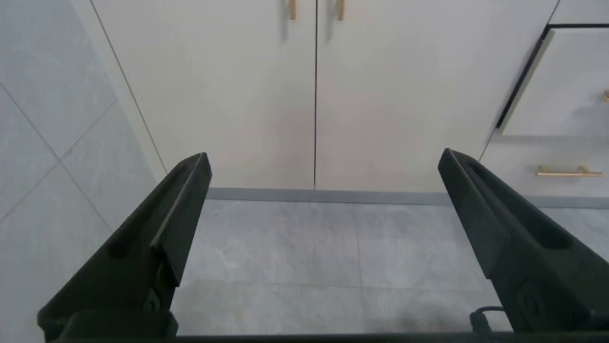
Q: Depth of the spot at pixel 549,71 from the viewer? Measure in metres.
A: 0.621 m
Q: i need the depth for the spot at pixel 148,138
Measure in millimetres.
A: 774 mm
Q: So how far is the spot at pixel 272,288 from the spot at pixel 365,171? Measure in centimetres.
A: 40.1 cm
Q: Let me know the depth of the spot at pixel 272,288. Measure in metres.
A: 0.812 m
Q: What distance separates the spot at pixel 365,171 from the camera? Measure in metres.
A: 0.843 m
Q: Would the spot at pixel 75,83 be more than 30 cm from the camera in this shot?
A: Yes
